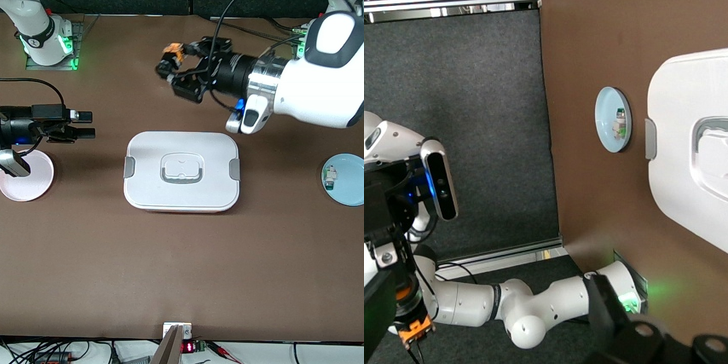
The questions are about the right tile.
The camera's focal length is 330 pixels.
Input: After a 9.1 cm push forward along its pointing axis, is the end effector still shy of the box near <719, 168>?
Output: yep
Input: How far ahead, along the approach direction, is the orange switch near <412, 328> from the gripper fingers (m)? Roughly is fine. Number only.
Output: 0.18
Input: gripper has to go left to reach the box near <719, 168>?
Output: nope
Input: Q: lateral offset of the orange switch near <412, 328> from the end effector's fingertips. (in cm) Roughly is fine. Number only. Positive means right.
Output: -10
